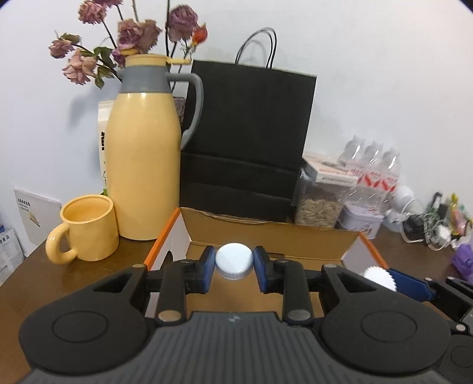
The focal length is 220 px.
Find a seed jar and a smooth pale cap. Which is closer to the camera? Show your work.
Seed jar: at (319, 204), depth ≈ 45.5 cm
Smooth pale cap: at (233, 260), depth ≈ 13.5 cm
Compare the depths: 13.5 < 45.5
Closer: smooth pale cap
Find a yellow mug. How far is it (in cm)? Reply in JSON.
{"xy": [86, 227], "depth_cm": 26.6}
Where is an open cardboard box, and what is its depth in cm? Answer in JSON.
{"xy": [266, 233], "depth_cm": 36.1}
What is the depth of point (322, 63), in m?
0.44
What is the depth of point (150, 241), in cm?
37.0
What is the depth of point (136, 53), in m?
0.29
